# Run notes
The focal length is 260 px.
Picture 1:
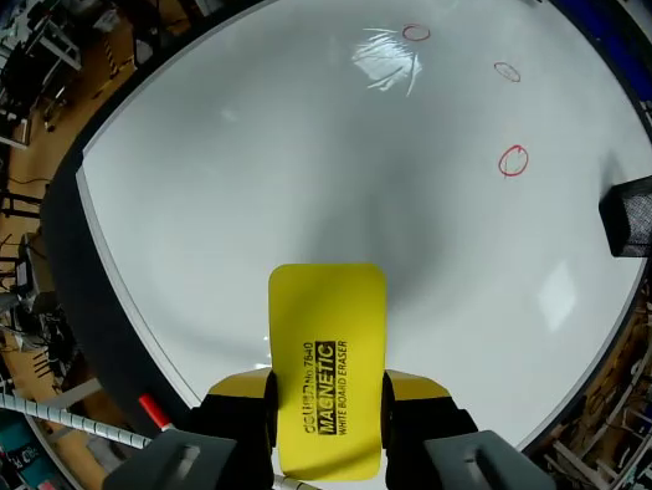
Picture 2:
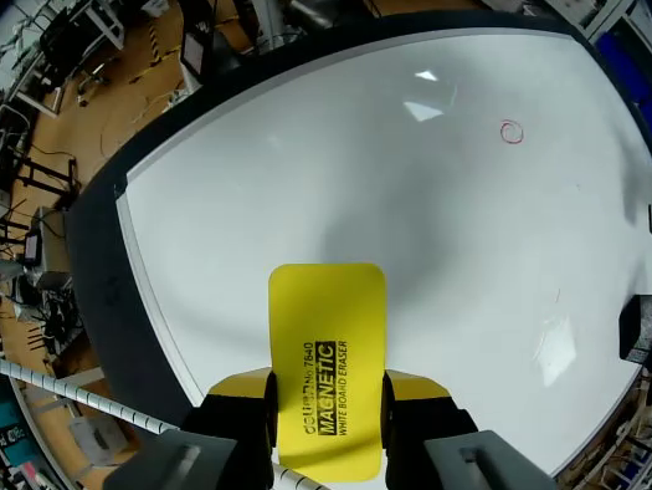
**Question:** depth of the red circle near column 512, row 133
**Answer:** Approx. 0.196 meters.

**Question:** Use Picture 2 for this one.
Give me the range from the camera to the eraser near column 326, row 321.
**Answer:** Approx. 0.093 meters.

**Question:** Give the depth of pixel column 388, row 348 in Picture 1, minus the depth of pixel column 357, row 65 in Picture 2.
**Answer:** -0.038 meters.

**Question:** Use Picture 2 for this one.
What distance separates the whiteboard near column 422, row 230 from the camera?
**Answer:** Approx. 0.190 meters.

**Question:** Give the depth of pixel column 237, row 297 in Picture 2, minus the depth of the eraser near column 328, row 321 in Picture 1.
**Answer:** 0.099 meters.

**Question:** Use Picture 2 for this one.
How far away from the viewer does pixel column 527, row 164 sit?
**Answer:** Approx. 0.191 meters.

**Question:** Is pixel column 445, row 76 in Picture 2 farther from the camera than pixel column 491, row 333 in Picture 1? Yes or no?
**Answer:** Yes.

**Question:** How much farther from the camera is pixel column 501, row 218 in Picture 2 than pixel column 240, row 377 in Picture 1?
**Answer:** 0.102 meters.

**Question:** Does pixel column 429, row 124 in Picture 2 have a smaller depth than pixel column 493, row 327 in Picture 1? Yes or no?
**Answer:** No.

